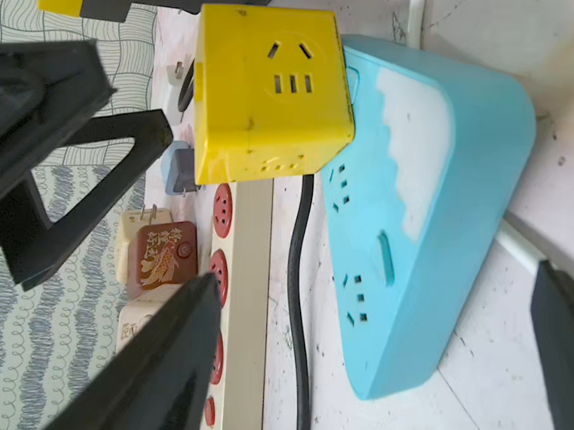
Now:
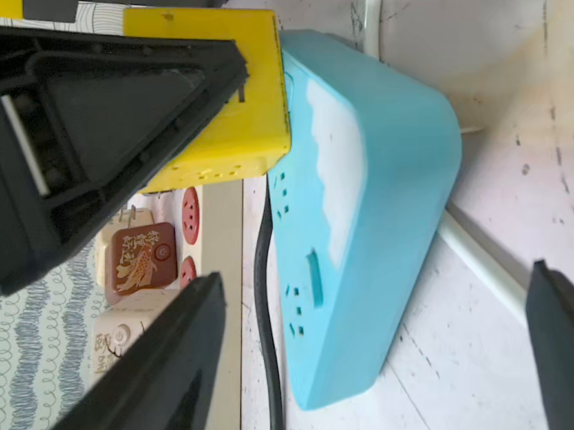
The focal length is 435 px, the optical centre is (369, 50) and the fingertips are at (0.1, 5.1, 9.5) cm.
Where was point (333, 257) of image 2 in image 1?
[408, 235]
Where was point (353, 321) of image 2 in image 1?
[423, 303]
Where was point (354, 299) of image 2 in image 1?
[426, 280]
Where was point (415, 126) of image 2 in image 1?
[494, 106]
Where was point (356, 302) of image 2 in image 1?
[427, 282]
